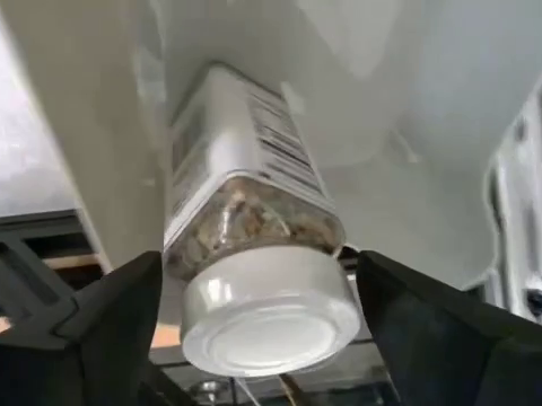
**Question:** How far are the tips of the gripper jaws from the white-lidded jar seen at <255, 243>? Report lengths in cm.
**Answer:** 2.0 centimeters

